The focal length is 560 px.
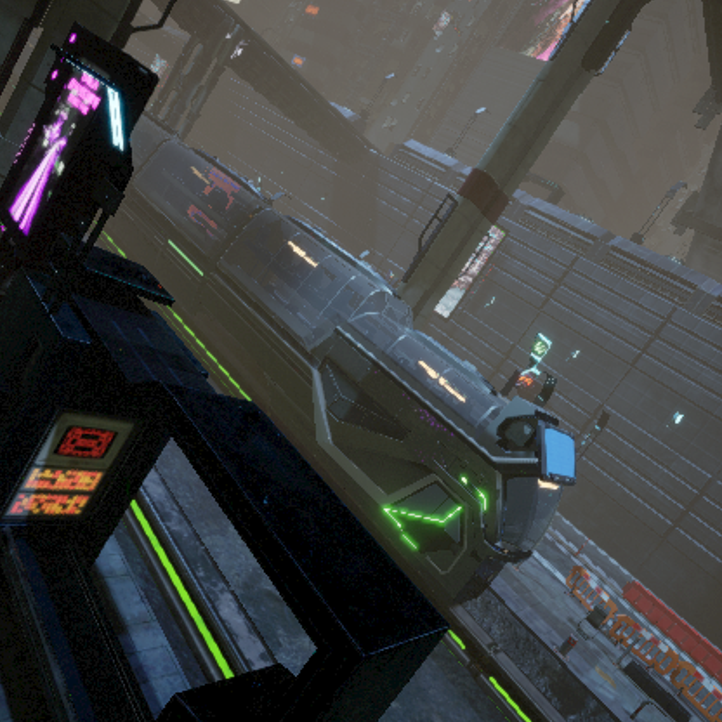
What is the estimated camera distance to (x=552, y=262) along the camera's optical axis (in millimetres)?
31475

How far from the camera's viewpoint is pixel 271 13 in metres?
82.1

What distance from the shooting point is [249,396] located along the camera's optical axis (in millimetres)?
19637

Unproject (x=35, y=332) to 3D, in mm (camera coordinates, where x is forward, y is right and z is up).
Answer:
(5804, -3279, 275)

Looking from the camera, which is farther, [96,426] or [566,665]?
[566,665]

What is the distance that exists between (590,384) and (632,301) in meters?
4.81

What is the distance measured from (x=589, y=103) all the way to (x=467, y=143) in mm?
10734

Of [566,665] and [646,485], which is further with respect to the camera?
[646,485]

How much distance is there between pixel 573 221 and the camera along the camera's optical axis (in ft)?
105

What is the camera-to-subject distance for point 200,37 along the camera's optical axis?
1262 inches

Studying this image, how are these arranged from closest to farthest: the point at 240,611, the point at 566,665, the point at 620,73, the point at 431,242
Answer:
the point at 240,611 → the point at 566,665 → the point at 431,242 → the point at 620,73

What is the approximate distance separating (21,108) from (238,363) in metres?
11.2

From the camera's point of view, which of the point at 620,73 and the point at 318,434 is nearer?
the point at 318,434

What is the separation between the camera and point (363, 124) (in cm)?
4599

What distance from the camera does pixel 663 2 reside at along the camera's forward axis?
45953 millimetres

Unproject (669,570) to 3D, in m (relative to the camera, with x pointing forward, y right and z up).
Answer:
(24.81, 14.33, -9.74)

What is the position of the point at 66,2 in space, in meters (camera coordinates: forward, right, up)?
(10.26, -5.16, 6.29)

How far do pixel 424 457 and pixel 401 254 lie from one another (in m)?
26.5

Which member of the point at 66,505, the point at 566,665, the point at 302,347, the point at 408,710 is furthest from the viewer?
the point at 302,347

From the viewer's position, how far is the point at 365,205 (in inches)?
1631

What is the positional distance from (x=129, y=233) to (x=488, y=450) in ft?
64.0

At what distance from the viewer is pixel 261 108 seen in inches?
2027

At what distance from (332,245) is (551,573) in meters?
13.6
